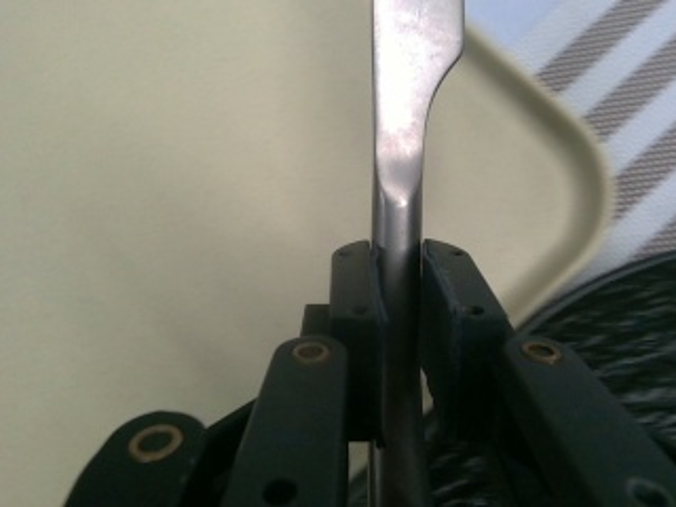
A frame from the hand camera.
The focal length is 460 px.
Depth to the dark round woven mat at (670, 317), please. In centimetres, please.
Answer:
13 cm
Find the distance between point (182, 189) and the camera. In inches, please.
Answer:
7 in
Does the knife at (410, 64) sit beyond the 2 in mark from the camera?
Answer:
yep
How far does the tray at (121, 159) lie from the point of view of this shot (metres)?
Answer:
0.19 m
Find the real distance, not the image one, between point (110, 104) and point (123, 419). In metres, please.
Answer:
0.12 m
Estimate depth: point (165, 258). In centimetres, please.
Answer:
18 cm
